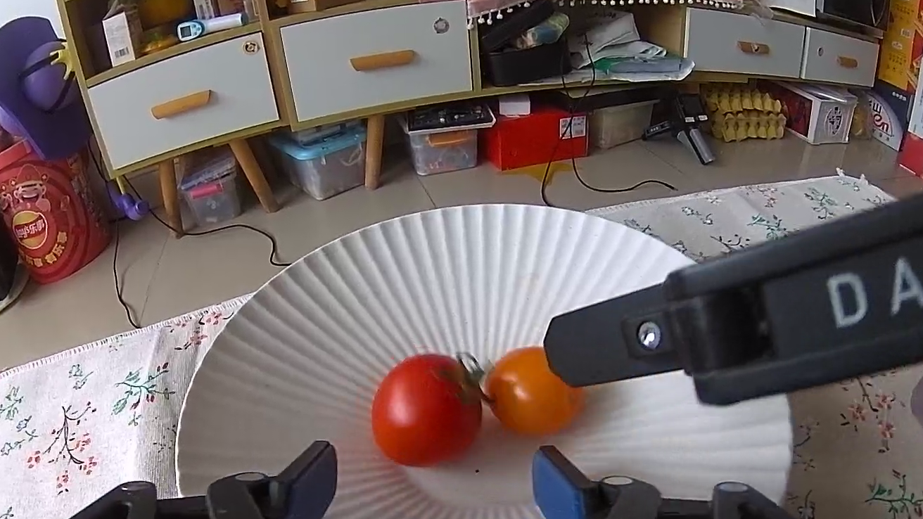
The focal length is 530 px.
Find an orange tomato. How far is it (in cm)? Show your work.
Location: (532, 392)
Endpoints: (498, 361), (562, 429)
Size in the image = √((562 - 498)² + (429 - 361)²) = 93 px
Physical size ≈ 3.3 cm
Depth = focal length × physical size / size in the image = 530 × 3.3 / 93 = 18.8 cm
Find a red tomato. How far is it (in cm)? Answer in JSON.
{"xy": [426, 409], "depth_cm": 16.4}
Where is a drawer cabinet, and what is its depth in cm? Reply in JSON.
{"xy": [380, 58], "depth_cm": 87.4}
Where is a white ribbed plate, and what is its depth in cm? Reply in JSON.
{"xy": [451, 276], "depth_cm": 23.2}
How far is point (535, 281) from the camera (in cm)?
22.6
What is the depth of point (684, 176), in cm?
104.1
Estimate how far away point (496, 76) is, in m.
0.95
